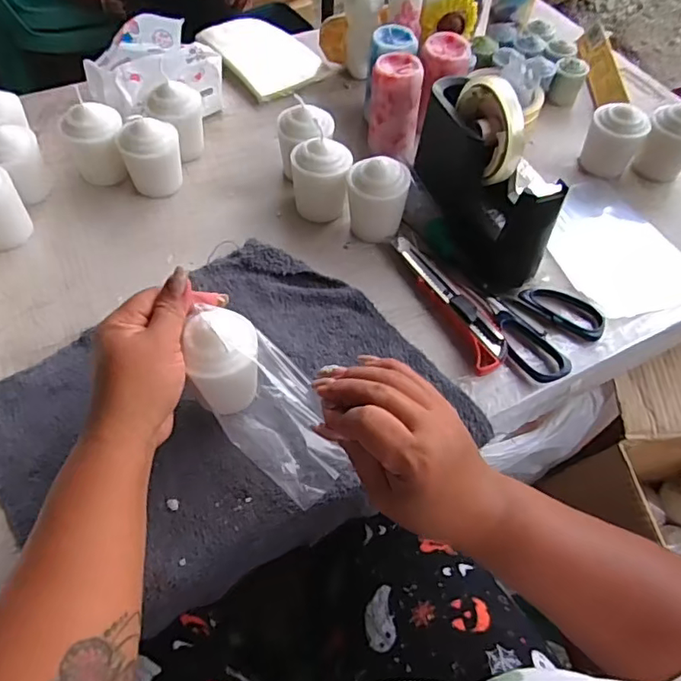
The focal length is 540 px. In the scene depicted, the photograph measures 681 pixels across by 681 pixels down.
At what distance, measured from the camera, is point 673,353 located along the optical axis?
58.5cm

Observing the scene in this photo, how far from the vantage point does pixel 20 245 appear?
1.680 feet

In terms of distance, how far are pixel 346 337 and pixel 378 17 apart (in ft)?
1.380

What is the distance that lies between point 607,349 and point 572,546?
0.200 metres

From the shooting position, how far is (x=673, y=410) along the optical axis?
56.1cm

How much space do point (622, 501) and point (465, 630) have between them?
7.80 inches

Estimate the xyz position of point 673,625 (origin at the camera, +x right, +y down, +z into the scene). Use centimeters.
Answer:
(19.0, 16.2, 31.0)

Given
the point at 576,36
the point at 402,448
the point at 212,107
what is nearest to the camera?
the point at 402,448

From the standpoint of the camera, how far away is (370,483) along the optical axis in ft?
1.059

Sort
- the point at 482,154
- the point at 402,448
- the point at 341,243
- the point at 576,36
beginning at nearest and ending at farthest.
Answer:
the point at 402,448 < the point at 482,154 < the point at 341,243 < the point at 576,36

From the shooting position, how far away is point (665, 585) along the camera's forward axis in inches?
12.83

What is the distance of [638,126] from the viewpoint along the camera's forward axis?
55.5 centimetres

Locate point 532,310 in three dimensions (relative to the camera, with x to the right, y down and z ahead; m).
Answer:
(0.171, -0.027, 0.485)

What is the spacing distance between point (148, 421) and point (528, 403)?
29.7 centimetres

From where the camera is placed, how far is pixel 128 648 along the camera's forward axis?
0.961 feet

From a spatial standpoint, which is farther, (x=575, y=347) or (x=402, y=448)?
(x=575, y=347)

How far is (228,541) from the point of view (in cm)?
37.4

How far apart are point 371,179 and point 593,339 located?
0.791 feet

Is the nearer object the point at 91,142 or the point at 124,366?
the point at 124,366

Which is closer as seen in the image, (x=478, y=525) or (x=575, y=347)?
(x=478, y=525)

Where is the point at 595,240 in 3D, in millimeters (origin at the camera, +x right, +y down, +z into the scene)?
(258, -101, 551)

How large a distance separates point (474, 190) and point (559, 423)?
22.8 centimetres

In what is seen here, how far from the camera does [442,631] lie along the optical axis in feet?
1.492
